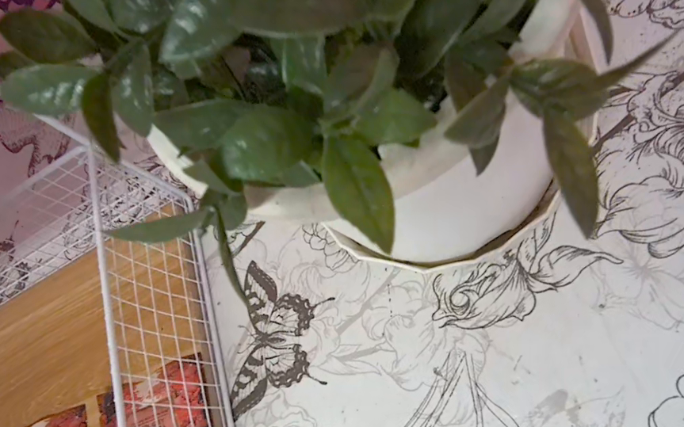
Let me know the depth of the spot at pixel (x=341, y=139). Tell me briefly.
From the lens, the spot at pixel (x=341, y=139) is about 4.5 inches away.

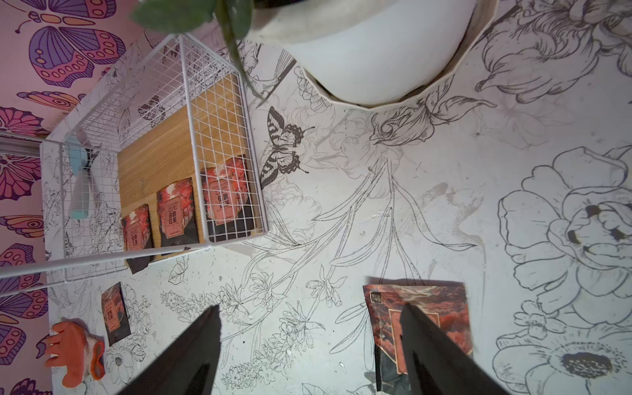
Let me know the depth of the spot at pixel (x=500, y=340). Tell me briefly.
From the lens, the spot at pixel (x=500, y=340) is about 6.3 inches away.

